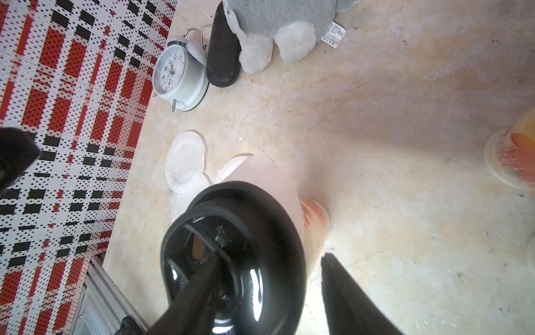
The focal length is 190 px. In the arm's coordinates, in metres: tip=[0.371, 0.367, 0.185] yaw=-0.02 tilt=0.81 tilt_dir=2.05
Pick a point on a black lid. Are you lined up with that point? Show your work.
Black lid: at (242, 225)
Spot straight below the gripper: (270, 271)
Gap right in the picture: about -0.005 m
Gap up in the picture: about 0.022 m
Picture right, in the arm's axes = (cos(yaw), sin(yaw)) = (cos(-0.02), sin(-0.02)) = (1.000, -0.020)
Picture up, in the arm's axes = (-sin(yaw), cos(yaw)) = (0.020, 1.000)
Move = gap right * picture right + gap up * picture up = -0.005 * (1.000, -0.020) + 0.022 * (0.020, 1.000) = (-0.005, 0.022) m
Target = tip + move = (0.371, 0.367) + (-0.005, 0.022) = (0.366, 0.389) m
Distance to move = sqrt((-0.005)^2 + 0.022^2) = 0.023 m
Lined up (within 0.02 m)? 0.023 >= 0.02, so no
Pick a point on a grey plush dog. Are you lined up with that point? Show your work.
Grey plush dog: at (292, 22)
Spot straight below the gripper: (270, 271)
Gap right in the picture: about -0.019 m (as if seen from straight overhead; perspective puts the point's pixel right of the landing spot)
Gap up in the picture: about 0.257 m
Picture right, in the arm's axes = (cos(yaw), sin(yaw)) = (cos(-0.02), sin(-0.02)) = (1.000, -0.020)
Picture up, in the arm's axes = (-sin(yaw), cos(yaw)) = (0.020, 1.000)
Move = gap right * picture right + gap up * picture up = -0.019 * (1.000, -0.020) + 0.257 * (0.020, 1.000) = (-0.014, 0.257) m
Target = tip + move = (0.371, 0.367) + (-0.014, 0.257) = (0.357, 0.624) m
Distance to move = sqrt((-0.014)^2 + 0.257^2) = 0.257 m
Lined up (within 0.02 m)? 0.257 >= 0.02, so no
